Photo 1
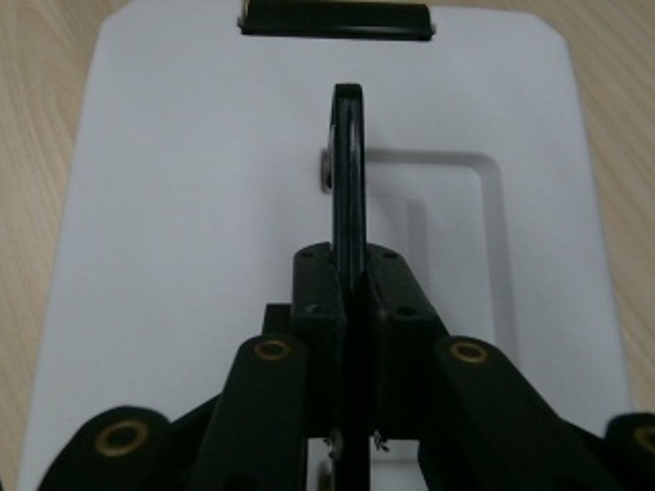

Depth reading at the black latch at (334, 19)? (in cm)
around 17.0 cm
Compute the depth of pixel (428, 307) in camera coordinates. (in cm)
around 8.0 cm
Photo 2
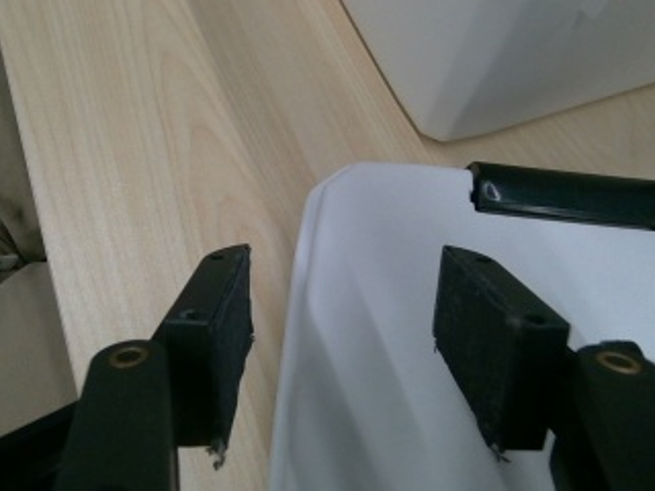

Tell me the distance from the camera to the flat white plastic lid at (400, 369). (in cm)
around 13.1 cm
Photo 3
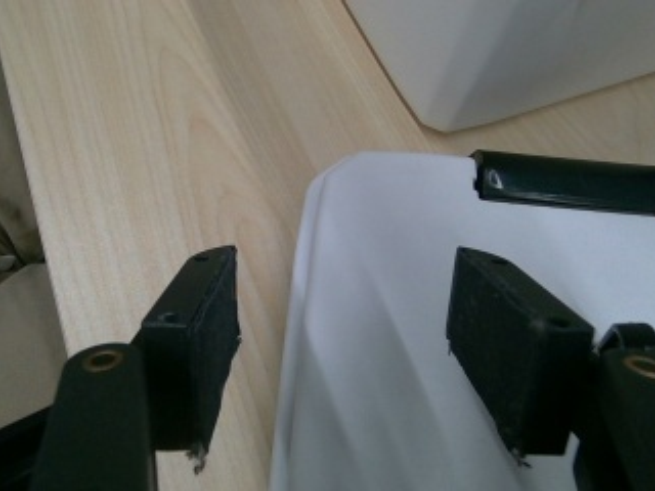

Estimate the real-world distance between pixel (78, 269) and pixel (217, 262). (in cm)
around 9.5 cm
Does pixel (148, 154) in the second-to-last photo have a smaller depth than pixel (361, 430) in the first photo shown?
no
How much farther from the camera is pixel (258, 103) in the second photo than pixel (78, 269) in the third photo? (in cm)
3.7 cm
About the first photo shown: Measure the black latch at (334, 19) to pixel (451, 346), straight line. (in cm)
around 14.1 cm
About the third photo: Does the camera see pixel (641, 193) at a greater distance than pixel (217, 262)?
yes
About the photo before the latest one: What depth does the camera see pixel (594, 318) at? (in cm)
around 14.9 cm
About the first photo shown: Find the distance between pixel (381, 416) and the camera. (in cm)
around 7.9 cm
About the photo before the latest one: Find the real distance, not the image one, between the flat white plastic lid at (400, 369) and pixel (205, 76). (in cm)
around 15.0 cm
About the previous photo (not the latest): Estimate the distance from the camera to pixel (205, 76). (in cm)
around 19.6 cm
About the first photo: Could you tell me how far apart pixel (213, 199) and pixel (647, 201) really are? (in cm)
around 17.2 cm
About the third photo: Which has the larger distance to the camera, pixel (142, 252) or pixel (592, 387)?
pixel (142, 252)
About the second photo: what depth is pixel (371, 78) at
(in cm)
around 20.5 cm
